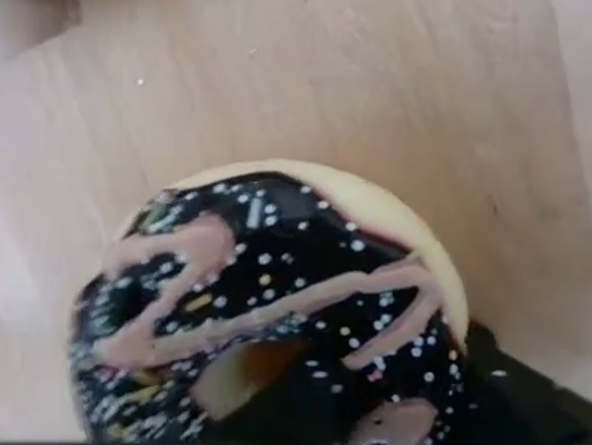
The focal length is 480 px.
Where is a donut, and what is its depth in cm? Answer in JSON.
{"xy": [274, 264], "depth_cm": 7.6}
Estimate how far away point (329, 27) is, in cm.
8.8
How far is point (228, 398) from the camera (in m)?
0.083
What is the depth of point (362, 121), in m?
0.092
